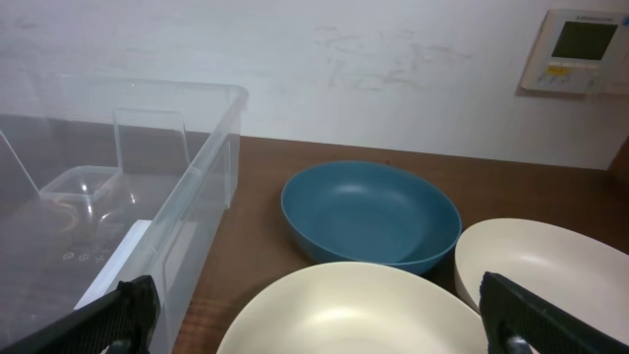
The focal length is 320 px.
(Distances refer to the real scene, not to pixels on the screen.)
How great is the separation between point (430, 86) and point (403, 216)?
10.87 inches

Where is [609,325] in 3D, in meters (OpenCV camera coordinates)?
(0.277, 0.139, 0.294)

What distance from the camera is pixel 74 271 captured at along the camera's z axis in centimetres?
30.8

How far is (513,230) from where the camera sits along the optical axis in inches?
13.74

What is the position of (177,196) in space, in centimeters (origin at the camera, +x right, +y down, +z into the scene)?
(-8.7, 1.3, 20.6)

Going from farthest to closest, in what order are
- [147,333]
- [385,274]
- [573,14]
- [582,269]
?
[573,14]
[582,269]
[385,274]
[147,333]

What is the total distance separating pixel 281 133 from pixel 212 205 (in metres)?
0.317

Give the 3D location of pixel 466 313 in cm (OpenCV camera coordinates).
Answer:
(11.9, 10.5, 24.3)

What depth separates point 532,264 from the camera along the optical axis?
0.347 m

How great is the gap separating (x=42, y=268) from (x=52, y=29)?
0.469 m

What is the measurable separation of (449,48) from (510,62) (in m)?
0.108

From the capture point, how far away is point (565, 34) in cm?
50.6

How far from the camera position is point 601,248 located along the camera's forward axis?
1.059 feet

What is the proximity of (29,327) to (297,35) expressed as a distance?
503 millimetres

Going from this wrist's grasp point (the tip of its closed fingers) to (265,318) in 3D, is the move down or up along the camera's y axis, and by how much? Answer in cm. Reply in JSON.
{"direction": "down", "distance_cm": 7.5}

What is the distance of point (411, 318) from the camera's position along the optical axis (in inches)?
10.67

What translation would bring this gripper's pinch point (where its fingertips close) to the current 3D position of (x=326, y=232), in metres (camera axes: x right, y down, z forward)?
(0.019, 0.034, 0.292)

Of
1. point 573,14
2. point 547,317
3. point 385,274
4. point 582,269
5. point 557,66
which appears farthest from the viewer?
point 557,66

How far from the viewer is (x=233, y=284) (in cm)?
31.3

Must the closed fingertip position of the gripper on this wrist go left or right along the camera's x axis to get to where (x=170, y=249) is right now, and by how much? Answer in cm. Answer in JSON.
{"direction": "left", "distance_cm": 9.1}

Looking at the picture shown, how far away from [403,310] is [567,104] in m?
0.537

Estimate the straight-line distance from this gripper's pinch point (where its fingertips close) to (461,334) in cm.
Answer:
20.8

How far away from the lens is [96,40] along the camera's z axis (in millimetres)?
562

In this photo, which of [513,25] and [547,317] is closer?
[547,317]

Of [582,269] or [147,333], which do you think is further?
[582,269]

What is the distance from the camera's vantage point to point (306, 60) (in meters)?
0.558

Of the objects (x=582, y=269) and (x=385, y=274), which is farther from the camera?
(x=582, y=269)
